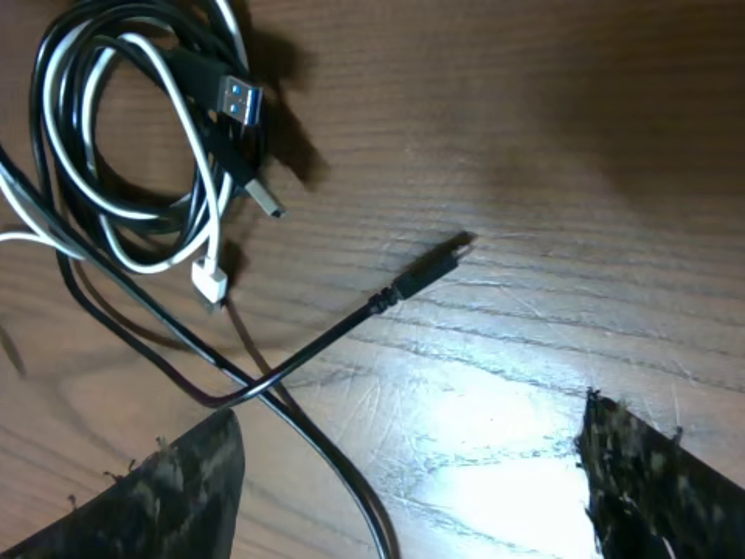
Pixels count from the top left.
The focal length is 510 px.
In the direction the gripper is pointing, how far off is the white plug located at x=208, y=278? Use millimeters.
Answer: Approx. 104 mm.
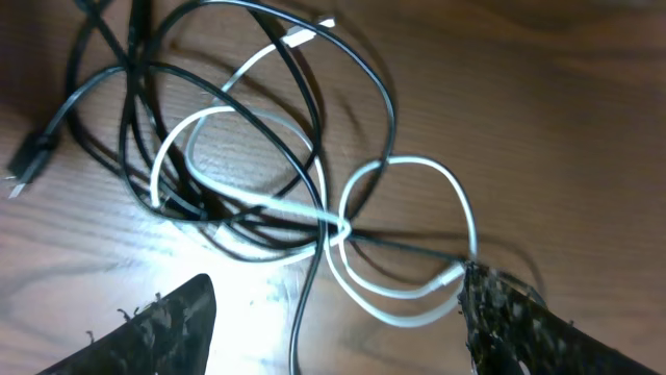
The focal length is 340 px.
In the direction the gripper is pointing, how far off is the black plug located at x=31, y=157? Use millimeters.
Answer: Approx. 108 mm.
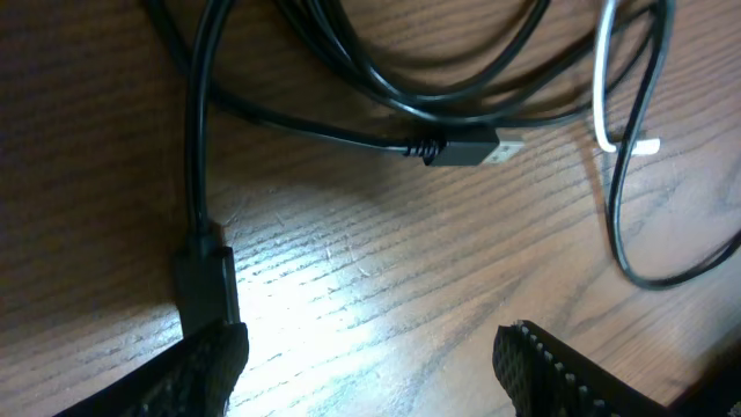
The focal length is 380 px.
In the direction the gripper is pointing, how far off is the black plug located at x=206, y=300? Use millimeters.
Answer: Approx. 12 mm.
